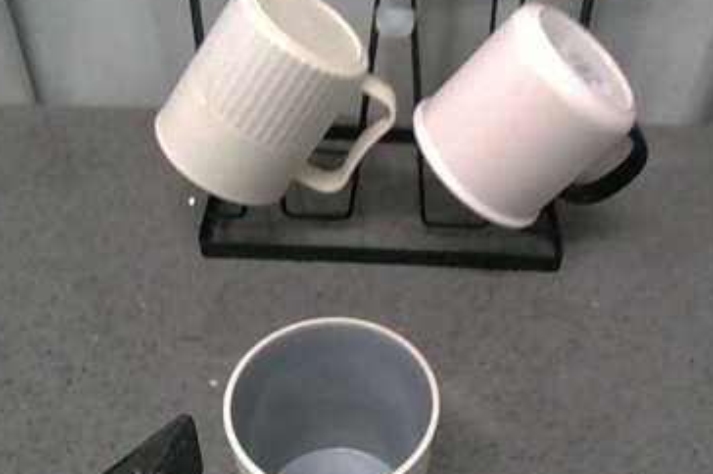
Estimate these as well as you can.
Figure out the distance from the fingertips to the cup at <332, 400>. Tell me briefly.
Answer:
About 0.269 m straight-line.
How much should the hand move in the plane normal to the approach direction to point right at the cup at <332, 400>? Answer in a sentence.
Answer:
The gripper should go 0.060 m left and 0.165 m down.
